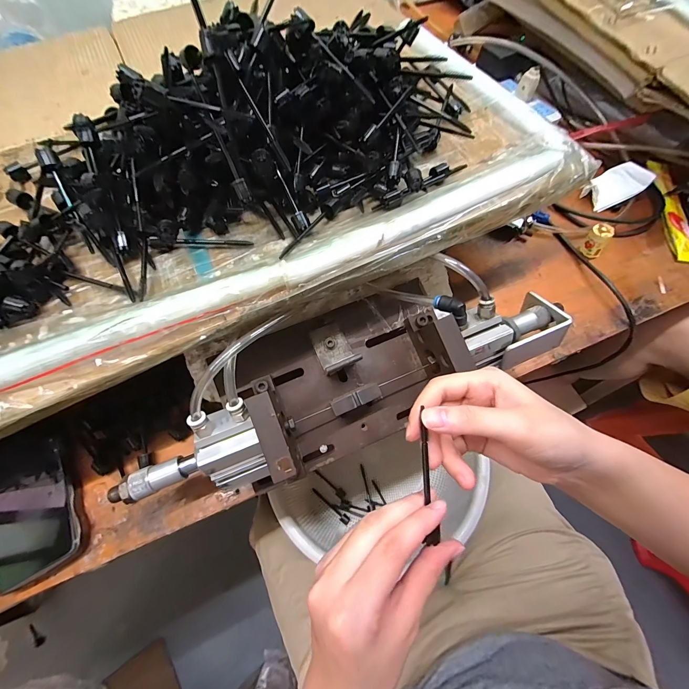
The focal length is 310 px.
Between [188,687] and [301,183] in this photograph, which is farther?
[188,687]

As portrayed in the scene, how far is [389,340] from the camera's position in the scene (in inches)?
13.34

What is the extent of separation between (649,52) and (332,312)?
1.840ft

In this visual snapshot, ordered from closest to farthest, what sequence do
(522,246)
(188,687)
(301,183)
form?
1. (301,183)
2. (522,246)
3. (188,687)

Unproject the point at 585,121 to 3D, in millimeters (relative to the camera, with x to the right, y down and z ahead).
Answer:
(437, -405, 555)

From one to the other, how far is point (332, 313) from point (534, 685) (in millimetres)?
376

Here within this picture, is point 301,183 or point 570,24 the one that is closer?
point 301,183

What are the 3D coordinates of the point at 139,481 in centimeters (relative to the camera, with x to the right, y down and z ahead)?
(-17.3, 11.6, 26.0)

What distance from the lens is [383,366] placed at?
33.2 cm

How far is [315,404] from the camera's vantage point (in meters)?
0.32

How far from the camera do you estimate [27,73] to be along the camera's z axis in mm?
422

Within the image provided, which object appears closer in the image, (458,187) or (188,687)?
(458,187)

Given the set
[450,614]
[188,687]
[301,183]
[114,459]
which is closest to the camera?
[301,183]

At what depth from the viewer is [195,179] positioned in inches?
9.99

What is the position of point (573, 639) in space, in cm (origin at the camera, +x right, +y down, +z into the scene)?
(25.5, 32.8, 34.1)

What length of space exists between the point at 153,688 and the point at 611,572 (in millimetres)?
1054

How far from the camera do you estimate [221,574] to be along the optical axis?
0.89 metres

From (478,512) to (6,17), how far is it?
3.489 ft

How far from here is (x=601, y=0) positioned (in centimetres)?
44.5

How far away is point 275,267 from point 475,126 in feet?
0.95

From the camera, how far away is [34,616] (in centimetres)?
85.1

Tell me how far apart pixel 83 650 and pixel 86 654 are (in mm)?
12

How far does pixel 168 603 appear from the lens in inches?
34.37
